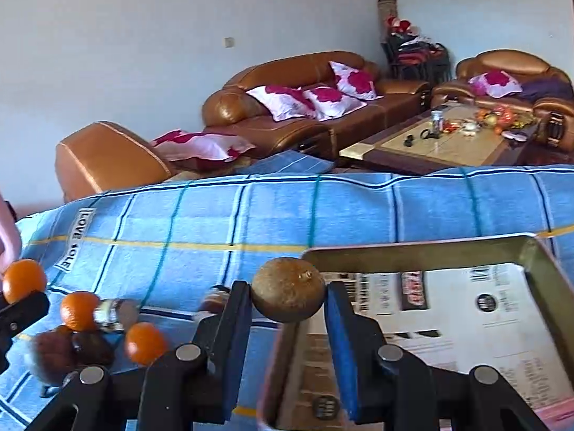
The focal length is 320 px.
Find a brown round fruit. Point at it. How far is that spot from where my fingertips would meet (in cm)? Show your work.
Where the fingertips would meet: pixel (287, 295), depth ~ 12.9 cm
Brown round fruit: pixel (287, 289), depth ~ 11.3 cm
Forward = object depth - fingertip depth = 11.3 - 12.9 = -1.6 cm
Right of the fingertips ~ 0.0 cm
Down from the fingertips ~ -0.7 cm
Straight-line distance = sqrt(forward**2 + right**2 + down**2) = sqrt((-1.6)**2 + 0.0**2 + (-0.7)**2) = 1.7 cm
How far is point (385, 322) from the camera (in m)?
0.227
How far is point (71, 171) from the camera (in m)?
1.127
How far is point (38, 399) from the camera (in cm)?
18.2
